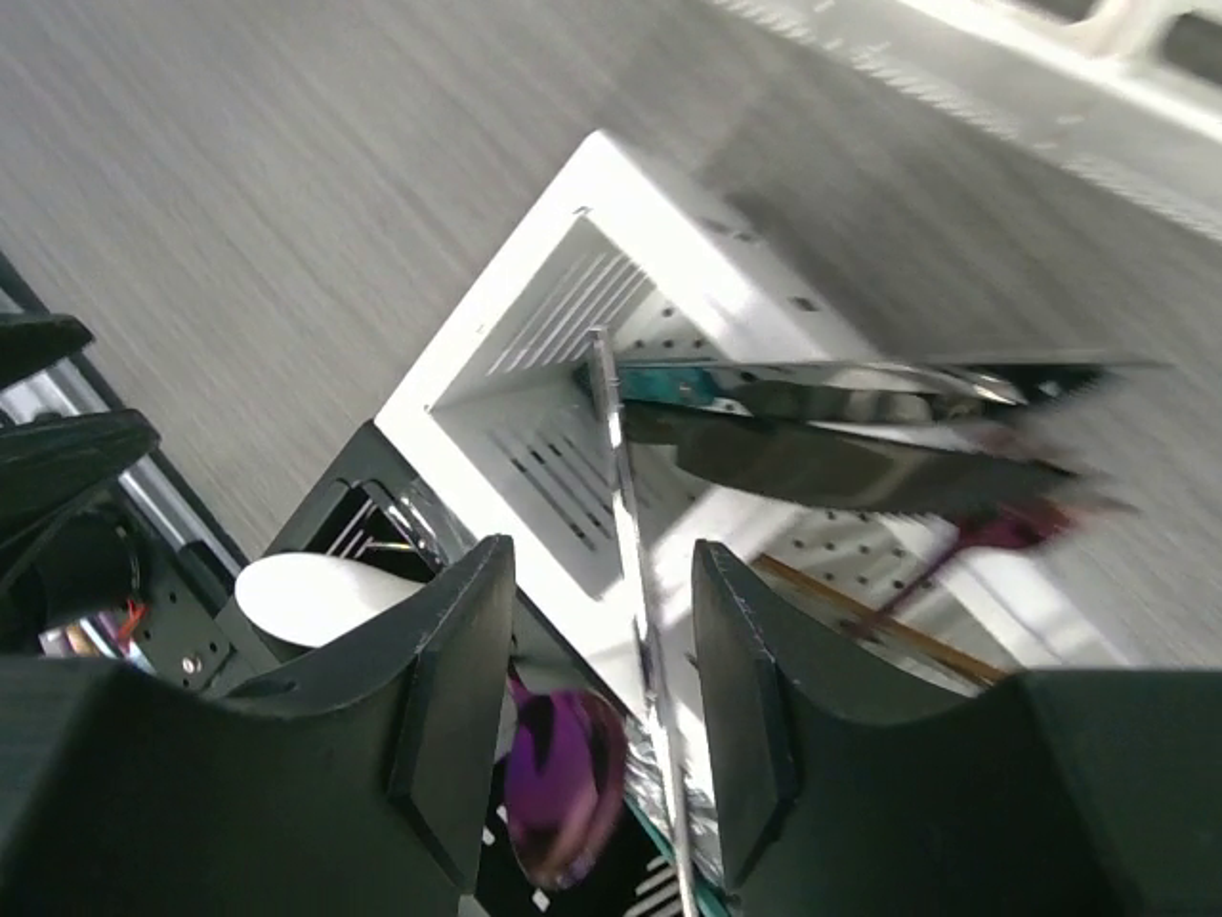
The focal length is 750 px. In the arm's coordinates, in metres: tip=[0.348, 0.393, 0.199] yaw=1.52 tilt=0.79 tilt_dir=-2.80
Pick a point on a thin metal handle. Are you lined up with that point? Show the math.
Thin metal handle: pixel (619, 480)
Where the gripper would land if it went straight down: (759, 438)
Error right in the picture: about -0.012 m
Error up in the picture: about 0.004 m
Picture right, in the arm's axes = (cos(yaw), sin(yaw)) = (cos(1.52), sin(1.52)) = (0.051, 0.999)
Picture up, in the arm's axes = (-sin(yaw), cos(yaw)) = (-0.999, 0.051)
Move = error right * picture right + error up * picture up = -0.012 * (0.051, 0.999) + 0.004 * (-0.999, 0.051) = (-0.005, -0.012) m
Target = tip + move = (0.348, 0.393) + (-0.005, -0.012) = (0.343, 0.381) m
Distance to move = sqrt((-0.005)^2 + (-0.012)^2) = 0.013 m
Lined up (within 0.02 m)? 0.013 < 0.02, so yes
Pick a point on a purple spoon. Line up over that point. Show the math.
Purple spoon: pixel (564, 765)
Where the gripper would land if it went straight down: (759, 438)
Error right in the picture: about -0.013 m
Error up in the picture: about -0.057 m
Picture right, in the arm's axes = (cos(yaw), sin(yaw)) = (cos(1.52), sin(1.52)) = (0.051, 0.999)
Picture up, in the arm's axes = (-sin(yaw), cos(yaw)) = (-0.999, 0.051)
Move = error right * picture right + error up * picture up = -0.013 * (0.051, 0.999) + (-0.057) * (-0.999, 0.051) = (0.056, -0.016) m
Target = tip + move = (0.348, 0.393) + (0.056, -0.016) = (0.404, 0.377) m
Distance to move = sqrt(0.056^2 + (-0.016)^2) = 0.058 m
Already lined up (within 0.02 m)? 0.058 >= 0.02, so no
